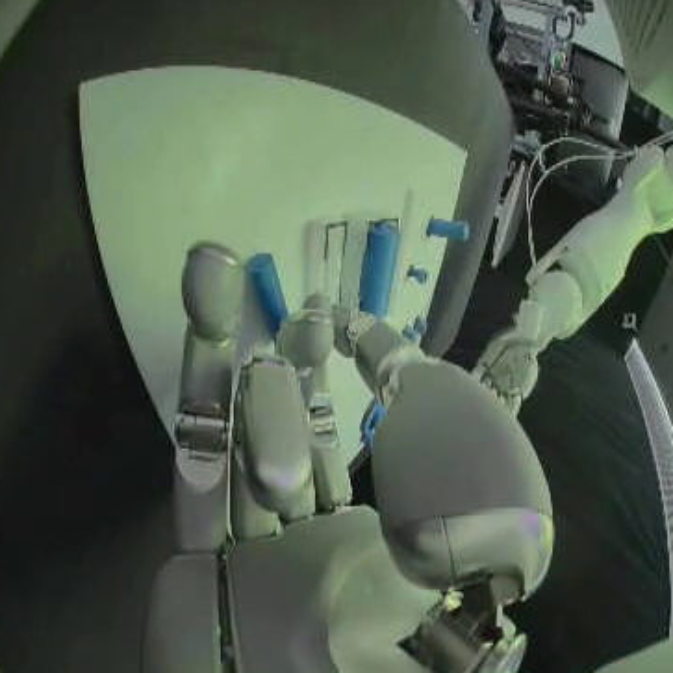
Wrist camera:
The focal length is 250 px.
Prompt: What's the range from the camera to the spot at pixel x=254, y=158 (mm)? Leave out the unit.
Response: 109

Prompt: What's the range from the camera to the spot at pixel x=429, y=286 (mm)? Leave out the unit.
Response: 354

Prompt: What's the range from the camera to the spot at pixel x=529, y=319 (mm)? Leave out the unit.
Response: 321

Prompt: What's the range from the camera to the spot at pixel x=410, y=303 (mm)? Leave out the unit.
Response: 317

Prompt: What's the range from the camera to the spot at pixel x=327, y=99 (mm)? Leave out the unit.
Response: 122

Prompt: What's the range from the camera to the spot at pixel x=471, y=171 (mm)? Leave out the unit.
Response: 332

